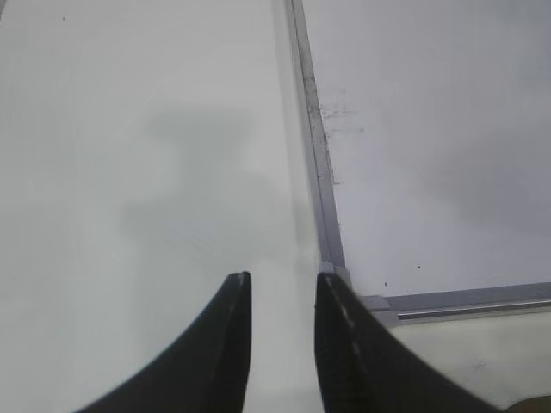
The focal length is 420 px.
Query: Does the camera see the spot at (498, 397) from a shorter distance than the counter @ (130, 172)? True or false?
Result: True
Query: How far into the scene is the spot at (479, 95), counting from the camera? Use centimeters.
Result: Around 37.5 centimeters
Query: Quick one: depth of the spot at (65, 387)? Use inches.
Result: Around 11.5 inches
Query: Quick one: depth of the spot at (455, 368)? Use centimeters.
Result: Around 28.0 centimeters
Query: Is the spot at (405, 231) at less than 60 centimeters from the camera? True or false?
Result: True
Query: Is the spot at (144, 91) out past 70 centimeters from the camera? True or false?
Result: False
